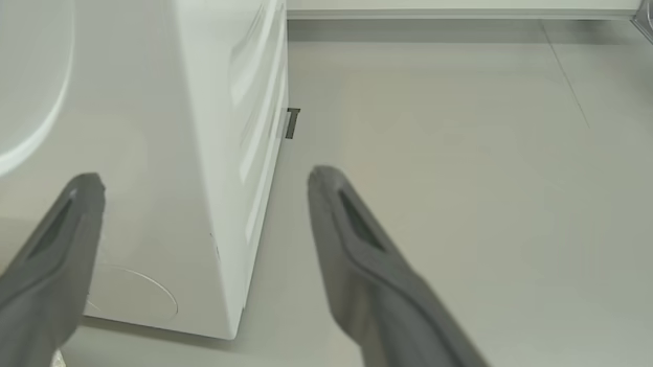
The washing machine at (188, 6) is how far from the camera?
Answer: The washing machine at (188, 6) sits 286 mm from the camera.
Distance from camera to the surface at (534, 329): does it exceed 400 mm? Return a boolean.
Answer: True
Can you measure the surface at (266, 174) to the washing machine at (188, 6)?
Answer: From the surface at (266, 174) to the washing machine at (188, 6) it is 368 mm.
